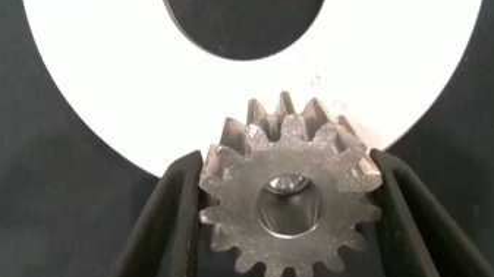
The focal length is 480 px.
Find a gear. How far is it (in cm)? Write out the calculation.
Location: (312, 201)
Opposite edges: (256, 262), (327, 113)
Size in the image = √((327 - 256)² + (262 - 113)²) = 165 px
Physical size ≈ 3.8 cm
Distance from the camera = focal length × physical size / size in the image = 480 × 3.8 / 165 = 11.1 cm
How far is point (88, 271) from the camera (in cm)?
18.3
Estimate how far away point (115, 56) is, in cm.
14.9
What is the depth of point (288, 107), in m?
0.113
